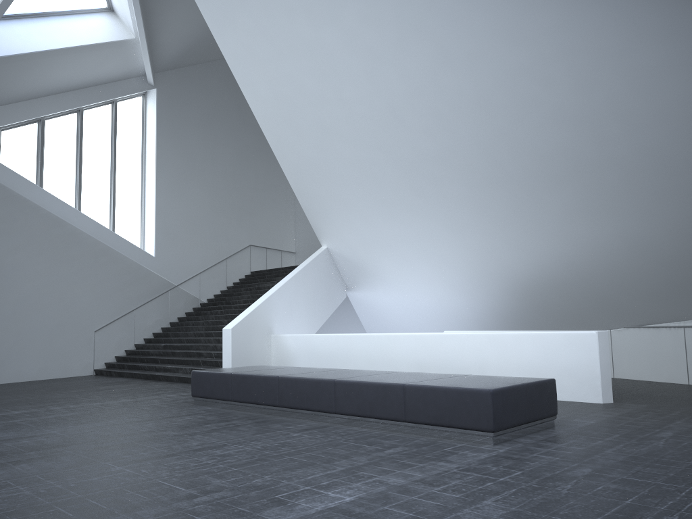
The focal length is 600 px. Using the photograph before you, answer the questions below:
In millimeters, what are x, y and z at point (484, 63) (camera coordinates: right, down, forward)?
(2230, -3152, 9621)

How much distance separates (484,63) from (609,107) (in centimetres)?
206

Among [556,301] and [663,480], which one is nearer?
[663,480]

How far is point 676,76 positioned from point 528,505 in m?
6.42

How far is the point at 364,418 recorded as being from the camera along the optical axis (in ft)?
24.2

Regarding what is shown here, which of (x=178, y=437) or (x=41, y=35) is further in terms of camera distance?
(x=41, y=35)

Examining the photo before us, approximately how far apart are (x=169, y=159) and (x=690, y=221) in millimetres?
16583

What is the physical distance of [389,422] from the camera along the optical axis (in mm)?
7089

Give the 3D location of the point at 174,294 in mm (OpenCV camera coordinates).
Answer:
(-5947, 1227, 20723)

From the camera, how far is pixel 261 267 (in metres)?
25.3

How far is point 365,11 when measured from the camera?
10.3 metres

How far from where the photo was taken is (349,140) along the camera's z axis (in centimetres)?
1347

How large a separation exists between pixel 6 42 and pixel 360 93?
887 centimetres

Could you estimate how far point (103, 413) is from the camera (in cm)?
929

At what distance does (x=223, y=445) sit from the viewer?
6.49 m

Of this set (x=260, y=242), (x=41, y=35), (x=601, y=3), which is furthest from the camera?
(x=260, y=242)

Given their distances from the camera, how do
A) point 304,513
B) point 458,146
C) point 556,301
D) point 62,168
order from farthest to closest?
point 62,168 > point 556,301 > point 458,146 > point 304,513

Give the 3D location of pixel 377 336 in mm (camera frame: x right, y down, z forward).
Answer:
(645, 1589, 12303)

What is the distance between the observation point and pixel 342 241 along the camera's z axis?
1766cm

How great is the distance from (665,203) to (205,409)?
8.07 meters

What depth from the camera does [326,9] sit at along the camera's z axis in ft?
35.4

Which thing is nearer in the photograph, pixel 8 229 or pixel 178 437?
pixel 178 437

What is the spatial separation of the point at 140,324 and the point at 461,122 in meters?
12.9
